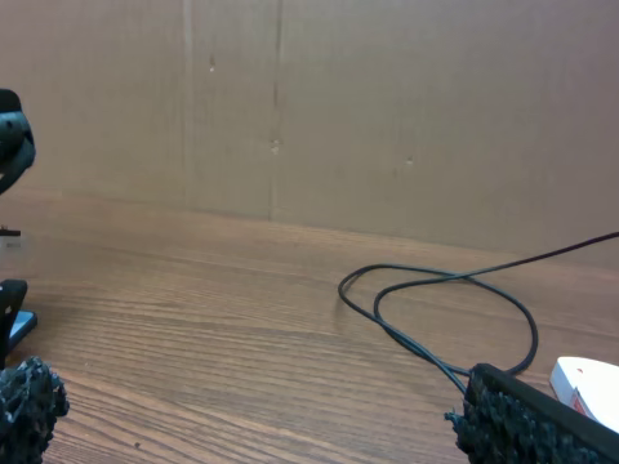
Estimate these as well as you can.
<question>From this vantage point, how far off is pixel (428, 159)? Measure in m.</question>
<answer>About 0.58 metres.</answer>
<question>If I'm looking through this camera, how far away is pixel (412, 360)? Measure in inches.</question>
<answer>About 15 inches.</answer>
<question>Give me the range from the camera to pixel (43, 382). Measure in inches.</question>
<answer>About 3 inches.</answer>
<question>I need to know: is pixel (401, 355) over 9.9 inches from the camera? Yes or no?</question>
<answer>Yes.</answer>
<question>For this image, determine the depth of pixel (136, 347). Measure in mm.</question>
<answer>About 366 millimetres.</answer>
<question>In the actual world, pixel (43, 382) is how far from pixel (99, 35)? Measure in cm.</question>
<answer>About 66 centimetres.</answer>
